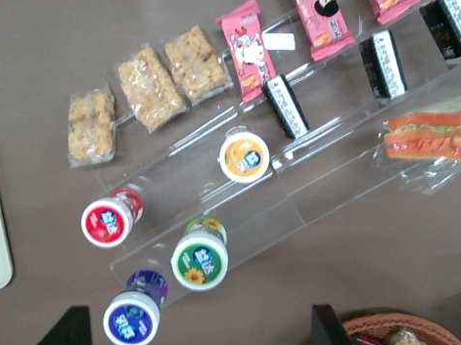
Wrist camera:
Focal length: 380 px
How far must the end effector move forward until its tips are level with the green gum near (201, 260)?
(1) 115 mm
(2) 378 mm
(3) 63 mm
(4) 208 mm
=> 4
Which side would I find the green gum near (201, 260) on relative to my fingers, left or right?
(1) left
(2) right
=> 1
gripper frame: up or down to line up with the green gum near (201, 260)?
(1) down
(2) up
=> 1
